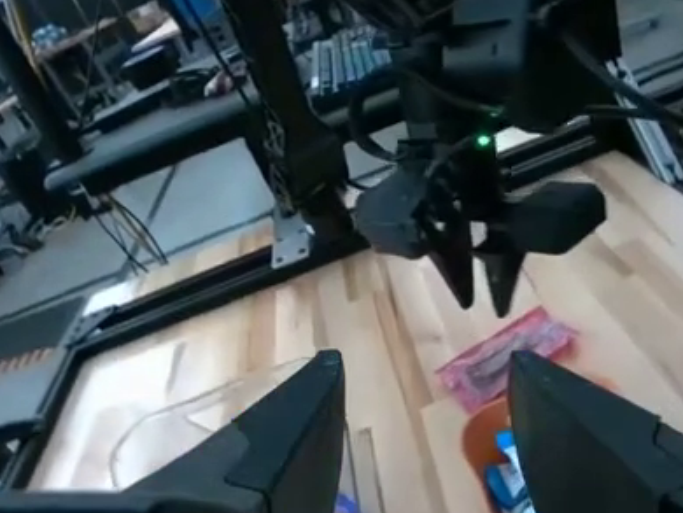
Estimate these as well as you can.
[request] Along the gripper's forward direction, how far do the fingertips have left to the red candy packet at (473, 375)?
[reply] 0.319 m
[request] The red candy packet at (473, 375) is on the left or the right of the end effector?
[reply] right
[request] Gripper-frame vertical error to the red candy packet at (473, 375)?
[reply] down 0.184 m
